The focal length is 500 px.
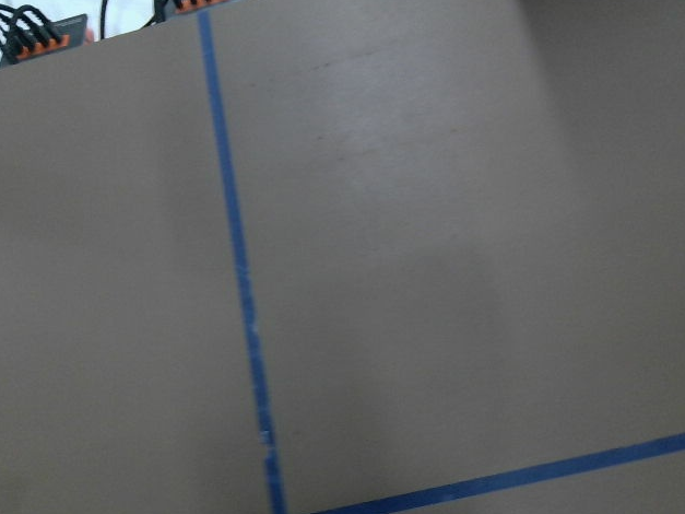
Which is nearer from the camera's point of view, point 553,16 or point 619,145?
point 619,145

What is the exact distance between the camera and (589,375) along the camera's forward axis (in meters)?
0.34

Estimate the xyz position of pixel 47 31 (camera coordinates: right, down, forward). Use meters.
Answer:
(-0.274, -0.210, 0.468)

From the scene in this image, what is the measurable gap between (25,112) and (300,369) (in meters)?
0.32

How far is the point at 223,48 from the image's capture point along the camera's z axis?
16.24 inches

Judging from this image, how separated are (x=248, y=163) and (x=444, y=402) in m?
0.23

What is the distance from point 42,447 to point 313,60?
1.163 feet

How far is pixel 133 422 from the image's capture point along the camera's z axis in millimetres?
363

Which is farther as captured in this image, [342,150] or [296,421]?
[342,150]

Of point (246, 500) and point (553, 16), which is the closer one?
point (246, 500)

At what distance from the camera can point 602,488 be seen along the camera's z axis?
1.062 feet

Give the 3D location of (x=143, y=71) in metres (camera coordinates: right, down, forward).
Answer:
(-0.164, -0.153, 0.416)

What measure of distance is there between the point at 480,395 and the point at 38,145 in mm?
395

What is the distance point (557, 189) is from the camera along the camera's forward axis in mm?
362

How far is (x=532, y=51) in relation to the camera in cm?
38.4

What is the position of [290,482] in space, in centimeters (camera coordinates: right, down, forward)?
(-3.6, 15.3, 34.4)

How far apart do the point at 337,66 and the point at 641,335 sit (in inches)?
11.63

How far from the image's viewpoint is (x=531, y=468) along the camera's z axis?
1.082 ft

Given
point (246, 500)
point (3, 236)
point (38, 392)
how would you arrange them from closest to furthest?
point (246, 500) → point (38, 392) → point (3, 236)

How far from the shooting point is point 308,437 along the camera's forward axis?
348mm

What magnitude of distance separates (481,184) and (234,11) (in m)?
0.25

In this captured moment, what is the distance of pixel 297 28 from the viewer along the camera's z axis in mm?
409

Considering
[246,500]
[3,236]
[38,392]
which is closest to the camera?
[246,500]
